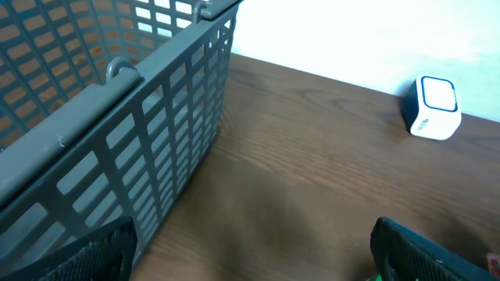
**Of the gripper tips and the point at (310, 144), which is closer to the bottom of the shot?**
the gripper tips

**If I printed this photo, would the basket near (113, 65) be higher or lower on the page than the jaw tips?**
higher

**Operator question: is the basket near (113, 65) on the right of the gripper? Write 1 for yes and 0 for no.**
0

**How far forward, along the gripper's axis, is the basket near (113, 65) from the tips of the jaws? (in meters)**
0.064

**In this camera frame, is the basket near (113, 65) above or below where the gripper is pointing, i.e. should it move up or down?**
up

